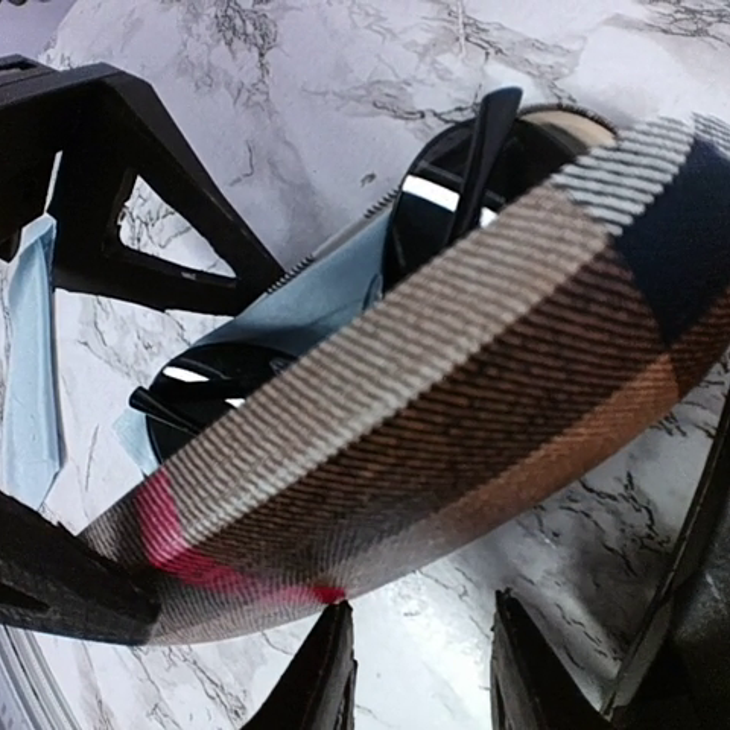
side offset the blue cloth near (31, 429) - Left 7.5 in.
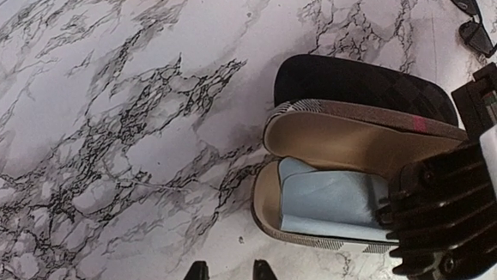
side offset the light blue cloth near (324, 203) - Right 2.4 in.
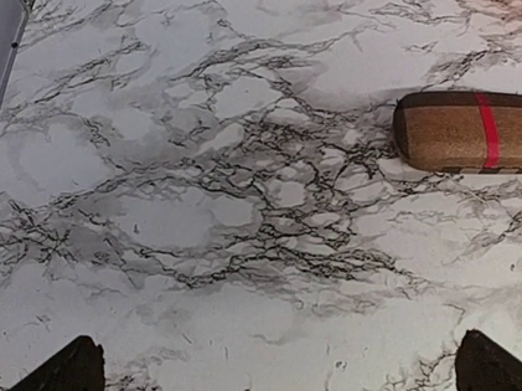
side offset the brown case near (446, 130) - Right 4.8 in.
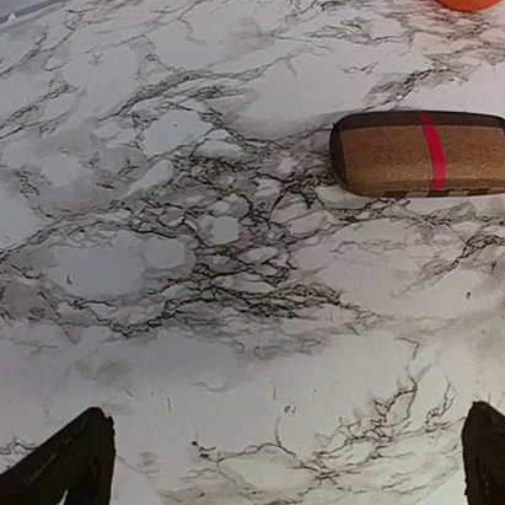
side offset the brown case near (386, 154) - Right 2.6 in.
